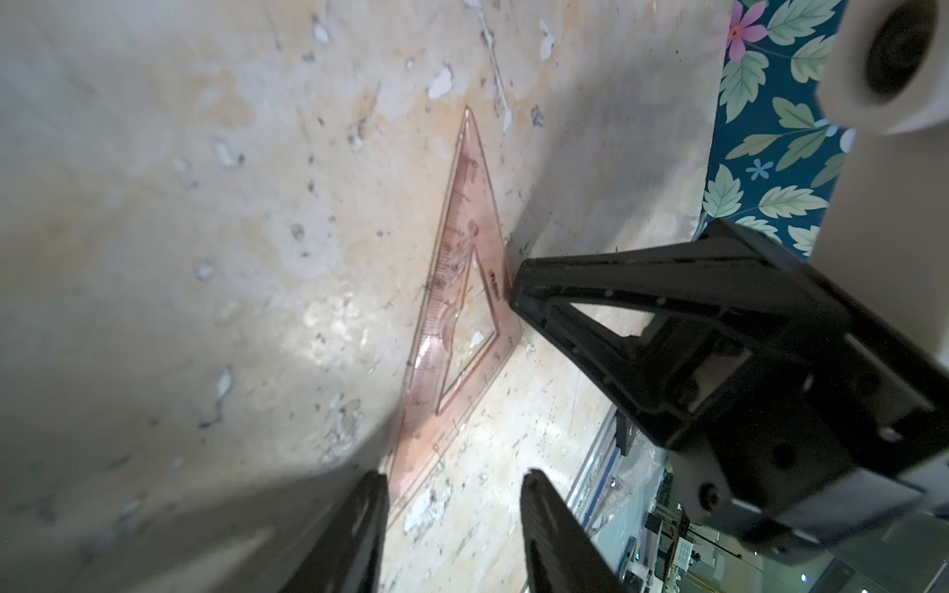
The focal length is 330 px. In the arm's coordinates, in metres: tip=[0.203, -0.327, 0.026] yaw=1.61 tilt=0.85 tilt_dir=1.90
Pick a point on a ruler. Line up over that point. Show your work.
Ruler: at (469, 347)
Where the gripper would land: (416, 455)
Offset right in the image ≈ 0.025 m
Offset up in the image ≈ 0.028 m
Image right, in the arm's axes = (cos(yaw), sin(yaw)) = (cos(1.61), sin(1.61)) = (-0.039, 0.999)
Image up, in the arm's axes = (-sin(yaw), cos(yaw)) = (-0.999, -0.039)
Move = offset right · image right + offset up · image up = 0.025 · (-0.039, 0.999) + 0.028 · (-0.999, -0.039) = (-0.029, 0.024) m
New position = tip + move = (0.203, -0.327) + (-0.029, 0.024) = (0.174, -0.303) m
Distance to move = √((-0.029)² + 0.024²) = 0.038 m
Lined up before moving (within 0.02 m)? 0.038 ≥ 0.02, so no
